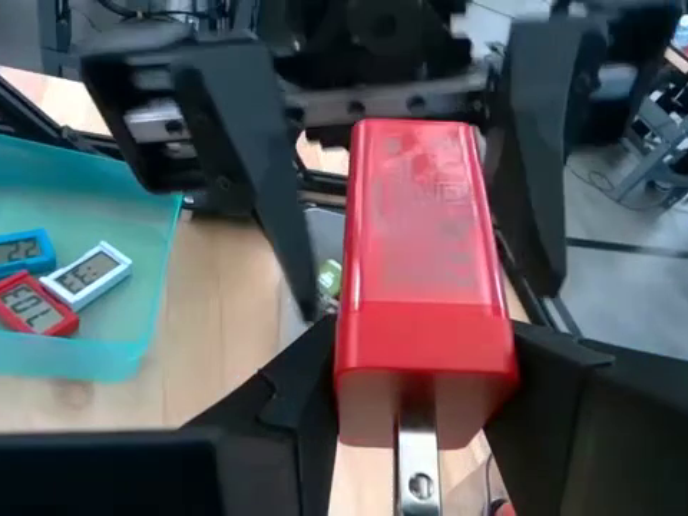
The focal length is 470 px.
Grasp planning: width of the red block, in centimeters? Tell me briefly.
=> 2.6 cm
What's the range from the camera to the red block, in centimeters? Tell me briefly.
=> 7.0 cm, roughly.
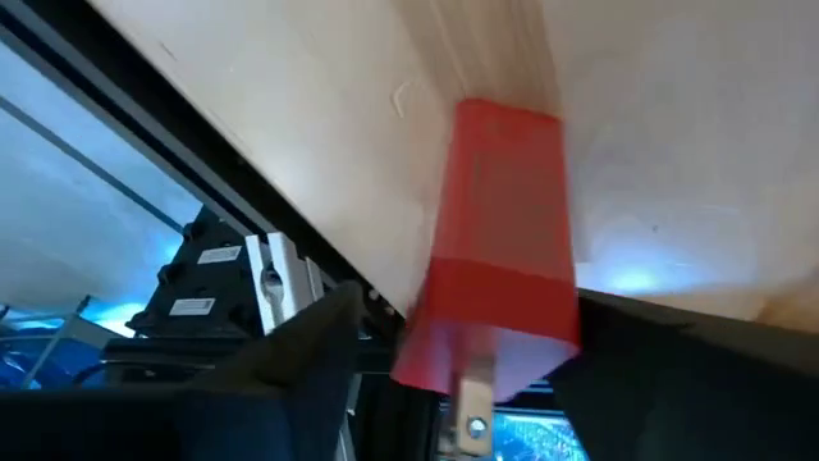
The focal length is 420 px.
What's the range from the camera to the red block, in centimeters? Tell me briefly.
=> 7.4 cm, roughly.
